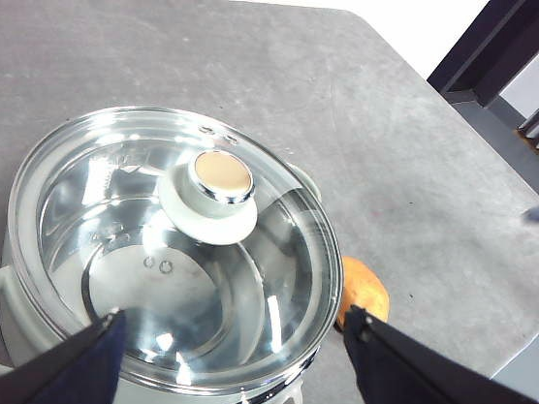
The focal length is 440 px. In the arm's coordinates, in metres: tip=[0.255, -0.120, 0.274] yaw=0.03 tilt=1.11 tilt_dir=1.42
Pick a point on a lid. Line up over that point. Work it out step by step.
Lid: pixel (175, 247)
Going straight down, the gripper lands: below the image
Error right in the image ≈ 0.017 m
Error up in the image ≈ 0.209 m
Image right, in the arm's axes = (cos(yaw), sin(yaw)) = (cos(0.03), sin(0.03)) = (1.000, 0.030)
Image up, in the arm's axes = (-sin(yaw), cos(yaw)) = (-0.030, 1.000)
Move = error right * image right + error up * image up = 0.017 * (1.000, 0.030) + 0.209 * (-0.030, 1.000) = (0.011, 0.210) m
New position = tip + move = (0.255, -0.120) + (0.011, 0.210) = (0.266, 0.090) m
Distance to move = sqrt(0.011^2 + 0.210^2) = 0.210 m
Lined up before moving (within 0.02 m)? 0.210 >= 0.02, so no
